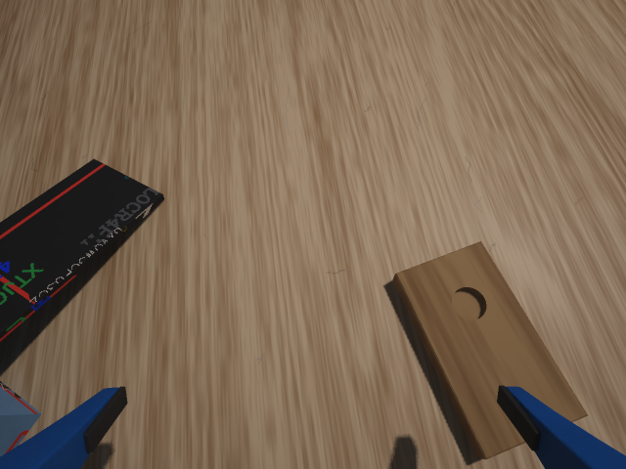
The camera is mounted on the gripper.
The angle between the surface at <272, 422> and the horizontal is 0°.
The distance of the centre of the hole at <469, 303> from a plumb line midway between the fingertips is 66 mm.
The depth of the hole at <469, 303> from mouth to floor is 3 mm.
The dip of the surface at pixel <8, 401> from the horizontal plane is 90°.
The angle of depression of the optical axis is 66°.
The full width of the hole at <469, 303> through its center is 13 mm.
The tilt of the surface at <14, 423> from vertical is 0°.
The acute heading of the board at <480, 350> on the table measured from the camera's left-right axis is 70°.
